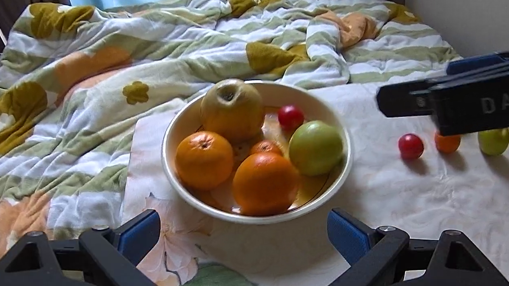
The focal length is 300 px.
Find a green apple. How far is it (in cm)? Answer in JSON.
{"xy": [316, 148], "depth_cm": 27.4}
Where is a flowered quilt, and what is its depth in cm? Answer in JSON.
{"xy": [31, 151], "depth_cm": 62.0}
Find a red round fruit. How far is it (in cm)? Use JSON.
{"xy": [409, 144], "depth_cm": 30.8}
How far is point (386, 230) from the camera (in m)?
0.098
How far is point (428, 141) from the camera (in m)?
0.335
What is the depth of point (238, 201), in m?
0.255
